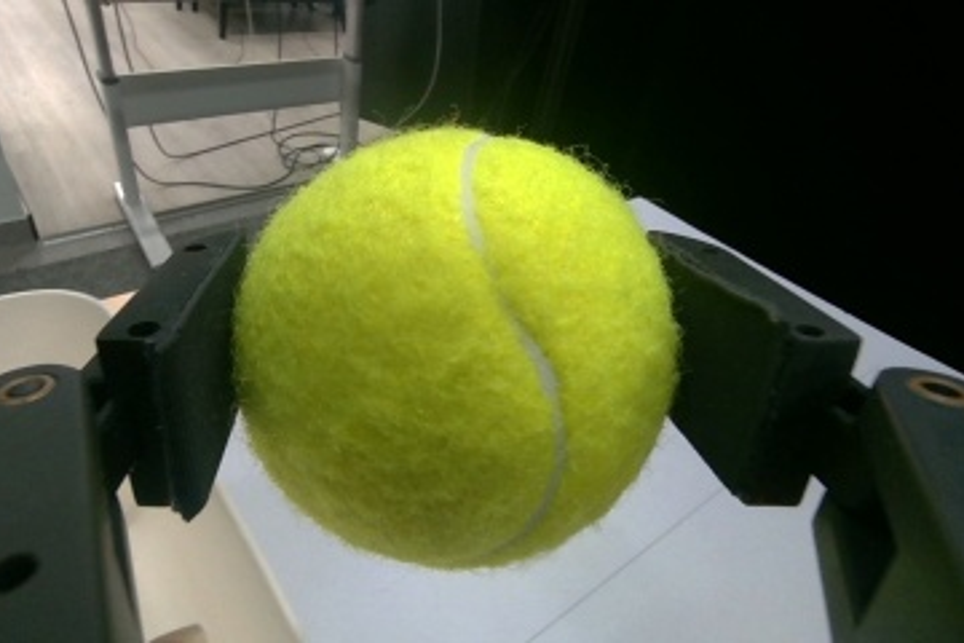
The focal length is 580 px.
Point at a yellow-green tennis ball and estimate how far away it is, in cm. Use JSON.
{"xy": [456, 333], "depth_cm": 7.5}
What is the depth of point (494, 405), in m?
0.075
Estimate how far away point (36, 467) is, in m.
0.060
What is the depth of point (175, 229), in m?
1.792
